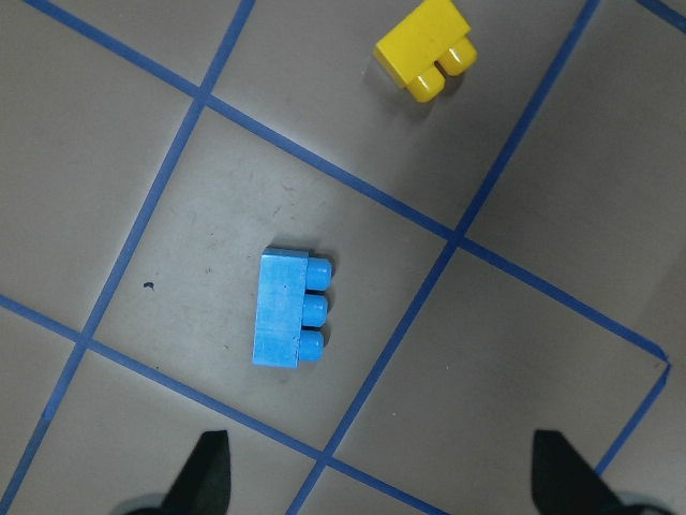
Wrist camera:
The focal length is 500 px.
The camera is separated from the blue block at pixel <287, 311> by 16.1 inches.
The distance from the camera to the point at <580, 358> is 18.0 inches.
The camera sees the point at <567, 281> at a depth of 17.4 inches.
Measured from the camera, the point at <236, 390> is 17.8 inches away.
Comparing how far the point at <477, 459> and the point at <610, 61> are from the camera, the nearer is the point at <610, 61>.
A straight line from the point at <327, 235> to the blue block at pixel <287, 311> would be 2.9 inches long.
